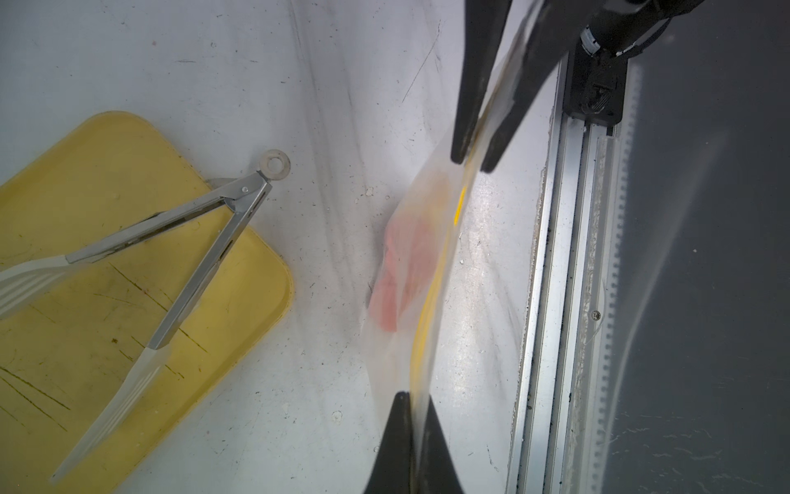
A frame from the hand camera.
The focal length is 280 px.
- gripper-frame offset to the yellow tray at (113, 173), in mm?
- Estimate: 246 millimeters to the left, 35 millimeters up and 172 millimeters forward.
